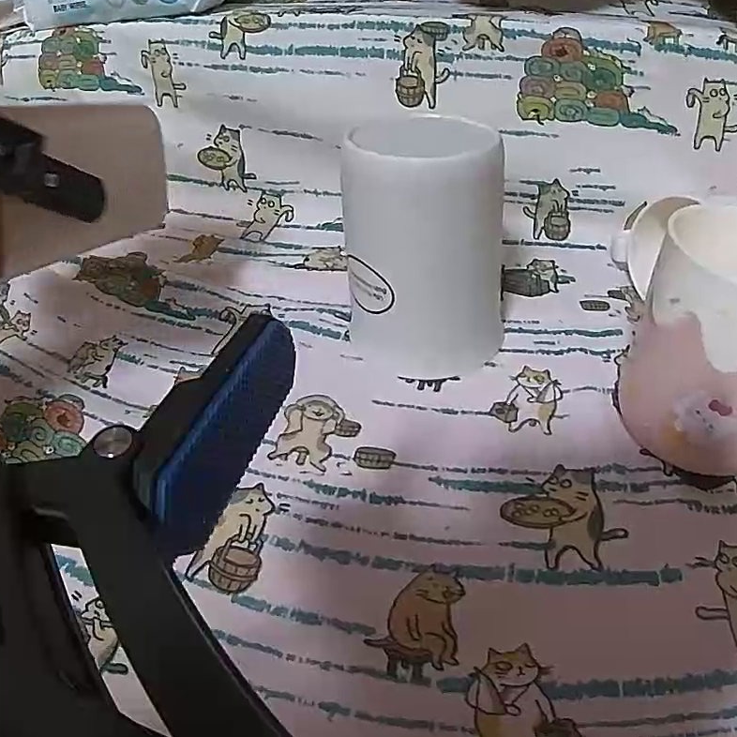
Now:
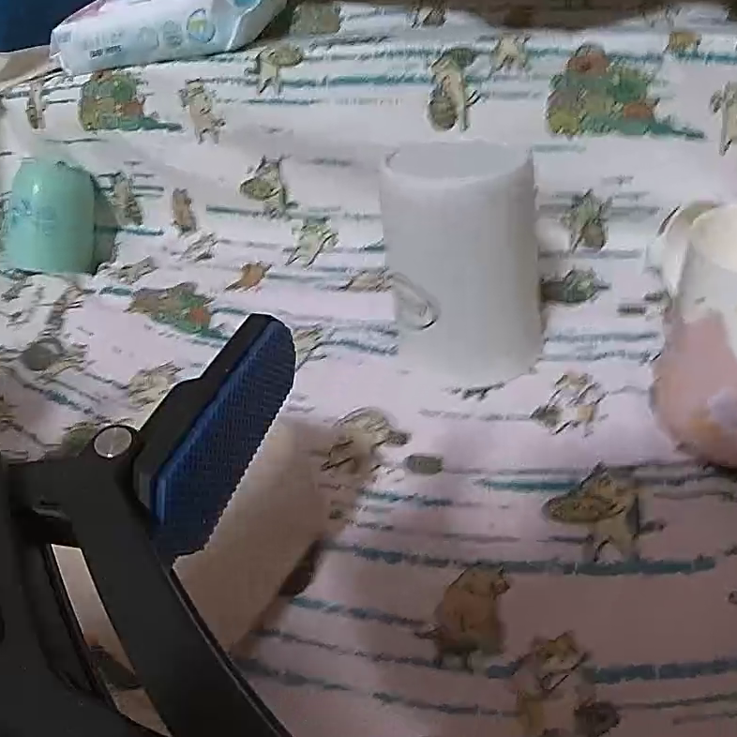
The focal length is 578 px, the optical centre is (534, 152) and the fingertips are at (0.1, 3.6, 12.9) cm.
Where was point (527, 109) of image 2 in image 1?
[498, 90]
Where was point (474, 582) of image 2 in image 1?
[428, 587]
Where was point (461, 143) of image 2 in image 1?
[430, 122]
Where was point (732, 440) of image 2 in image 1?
[700, 446]
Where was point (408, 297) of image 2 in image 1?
[365, 280]
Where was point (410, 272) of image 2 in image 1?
[368, 253]
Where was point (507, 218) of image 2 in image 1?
[475, 203]
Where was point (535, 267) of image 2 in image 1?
[499, 255]
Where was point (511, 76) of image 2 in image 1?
[484, 56]
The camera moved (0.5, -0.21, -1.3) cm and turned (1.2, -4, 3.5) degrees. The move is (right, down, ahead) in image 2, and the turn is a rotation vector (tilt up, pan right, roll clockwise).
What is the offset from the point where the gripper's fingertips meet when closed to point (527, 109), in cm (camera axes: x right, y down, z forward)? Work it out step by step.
Match in image 1: (498, 90)
Lens distortion: small
With the camera's turn undone = (498, 90) rotated by (-1.2, 4, -3.5) degrees = (535, 103)
Parallax in x = 535 − 527 = 8 px, too small to triangulate
Depth by eye ≈ 38.8 cm
Right of the camera = (x − centre x) × depth / focal length = (527 − 534) × 38.8 / 578 = -0.5 cm
Down from the camera = (y − centre y) × depth / focal length = (109 − 152) × 38.8 / 578 = -2.9 cm
Offset = (right, down, depth) − fingertips = (-0.5, -2.9, 38.8) − (0.1, 3.6, 12.9) = (-0.6, -6.5, 25.9) cm
Between the fingers? no
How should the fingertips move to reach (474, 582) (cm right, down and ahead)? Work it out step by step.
Match in image 1: (428, 587)
Lens distortion: too large to triangulate
Depth by eye ≈ 16.1 cm
Right of the camera ≈ -2.1 cm
Down from the camera ≈ 15.1 cm
Offset = (right, down, depth) − fingertips = (-2.1, 15.1, 16.1) − (0.1, 3.6, 12.9) = (-2.2, 11.5, 3.2) cm
Between the fingers? no
